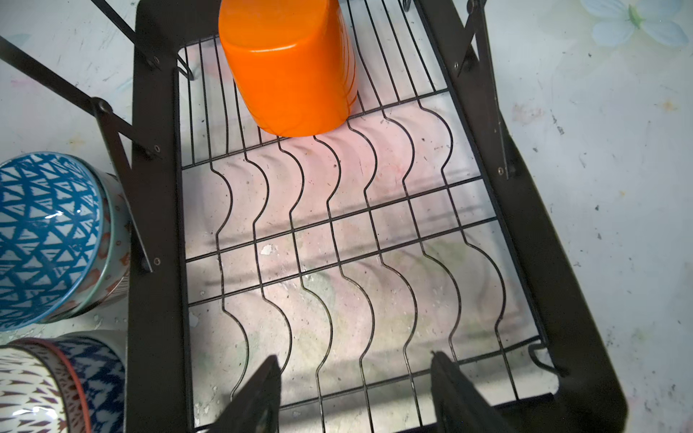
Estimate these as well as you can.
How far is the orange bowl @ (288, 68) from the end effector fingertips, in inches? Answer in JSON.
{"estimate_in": 7.7}
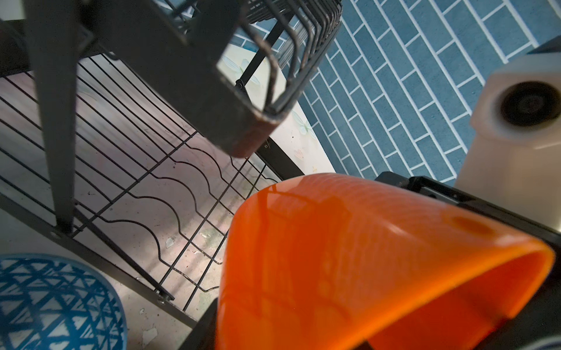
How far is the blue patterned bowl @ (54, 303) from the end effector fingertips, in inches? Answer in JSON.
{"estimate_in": 6.6}
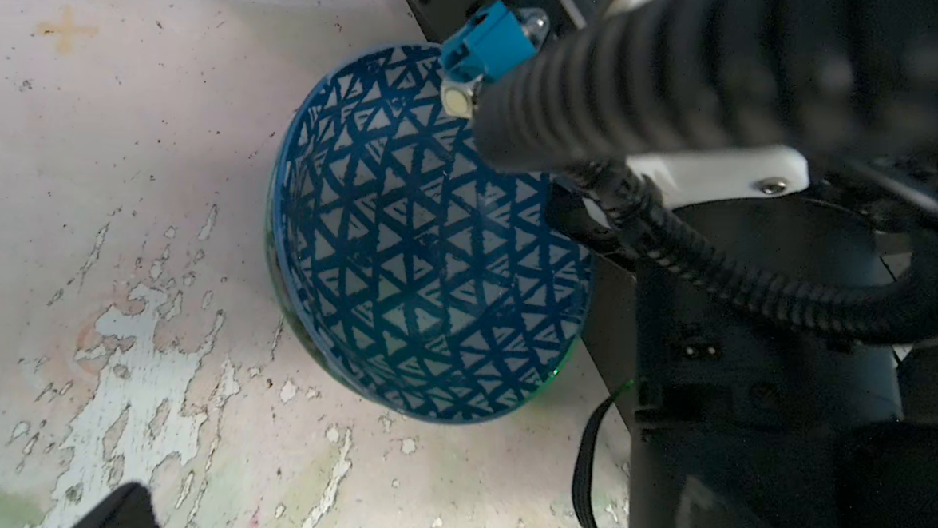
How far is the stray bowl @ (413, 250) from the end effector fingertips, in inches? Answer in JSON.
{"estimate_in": 4.8}
